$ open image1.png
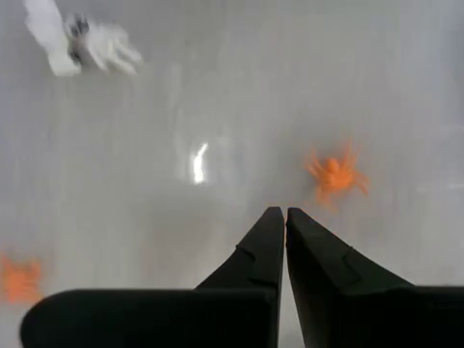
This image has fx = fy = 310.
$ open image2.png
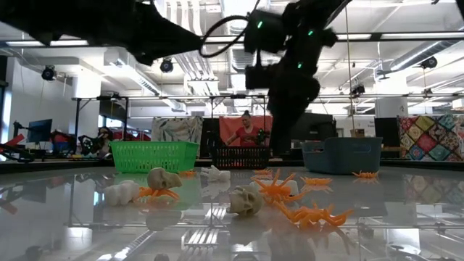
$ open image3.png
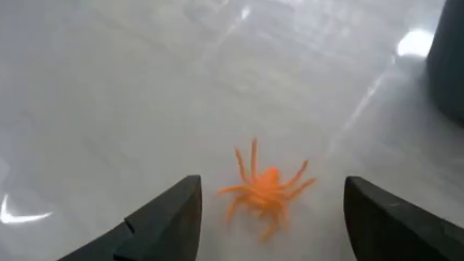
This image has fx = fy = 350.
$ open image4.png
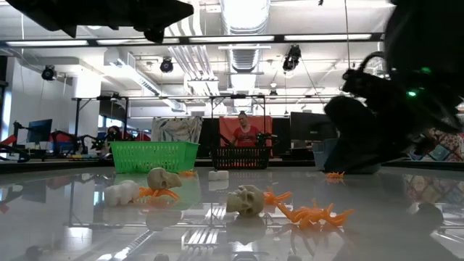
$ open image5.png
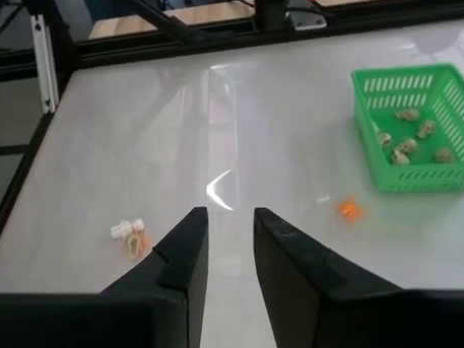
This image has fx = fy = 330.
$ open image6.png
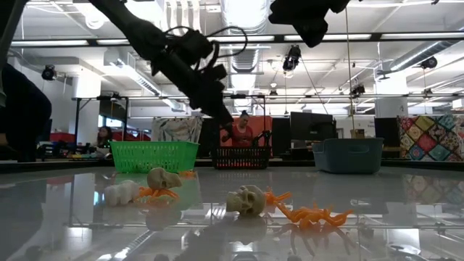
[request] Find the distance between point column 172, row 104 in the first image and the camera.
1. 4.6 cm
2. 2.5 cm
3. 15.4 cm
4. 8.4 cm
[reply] 3.
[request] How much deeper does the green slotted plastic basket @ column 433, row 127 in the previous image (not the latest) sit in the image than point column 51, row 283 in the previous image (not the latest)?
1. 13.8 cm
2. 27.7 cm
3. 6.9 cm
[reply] 3.
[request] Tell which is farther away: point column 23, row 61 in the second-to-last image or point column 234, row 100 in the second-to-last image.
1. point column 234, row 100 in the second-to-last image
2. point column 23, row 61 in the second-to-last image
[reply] 2.
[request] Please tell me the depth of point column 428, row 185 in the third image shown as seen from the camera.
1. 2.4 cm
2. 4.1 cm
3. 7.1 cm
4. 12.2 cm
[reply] 4.
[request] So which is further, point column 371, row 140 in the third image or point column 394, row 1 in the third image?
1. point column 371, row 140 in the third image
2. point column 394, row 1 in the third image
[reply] 2.
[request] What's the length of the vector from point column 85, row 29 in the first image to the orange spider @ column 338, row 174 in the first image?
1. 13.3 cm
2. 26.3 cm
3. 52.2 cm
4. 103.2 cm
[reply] 1.
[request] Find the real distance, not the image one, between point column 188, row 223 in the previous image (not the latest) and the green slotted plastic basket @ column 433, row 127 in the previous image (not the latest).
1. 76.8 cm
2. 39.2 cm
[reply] 2.
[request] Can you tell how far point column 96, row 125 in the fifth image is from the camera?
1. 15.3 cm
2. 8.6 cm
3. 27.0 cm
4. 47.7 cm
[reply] 4.
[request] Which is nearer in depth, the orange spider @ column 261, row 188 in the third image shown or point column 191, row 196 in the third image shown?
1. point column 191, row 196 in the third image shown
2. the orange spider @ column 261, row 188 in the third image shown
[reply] 1.
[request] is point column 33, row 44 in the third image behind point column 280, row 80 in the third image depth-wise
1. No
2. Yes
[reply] 2.
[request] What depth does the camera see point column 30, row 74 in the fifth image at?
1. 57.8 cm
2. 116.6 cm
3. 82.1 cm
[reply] 1.
